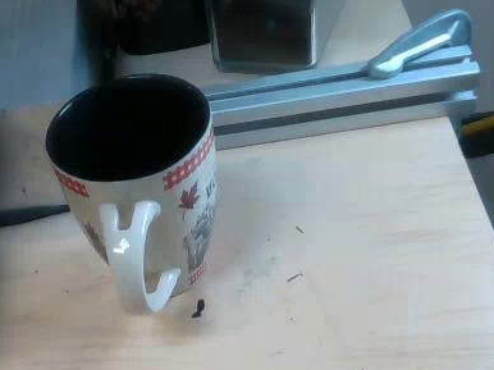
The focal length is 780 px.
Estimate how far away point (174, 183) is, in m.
0.36
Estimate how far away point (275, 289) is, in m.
0.43
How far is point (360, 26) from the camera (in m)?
0.57
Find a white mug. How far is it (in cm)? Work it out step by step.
Position in the image: (129, 144)
Opposite edges: (108, 84), (193, 281)
Size in pixels = sqrt((193 - 108)^2 + (281 - 84)^2) = 215 px
Actual size ≈ 11.3 cm
Depth = focal length * actual size / size in pixels = 780 * 11.3 / 215 = 41.0 cm
